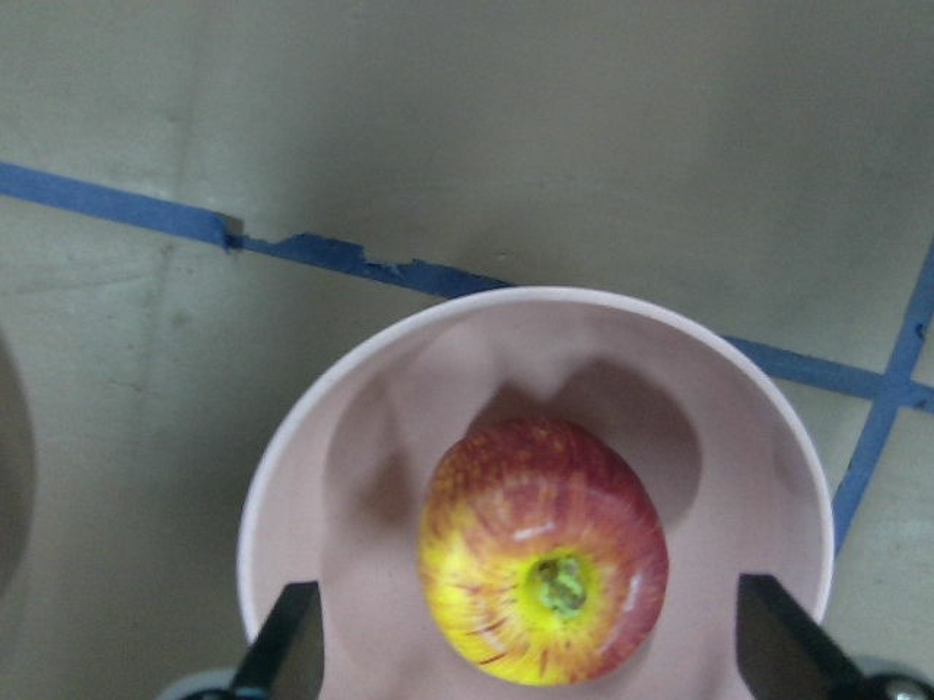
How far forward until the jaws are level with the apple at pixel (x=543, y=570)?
I'd say 14 mm.

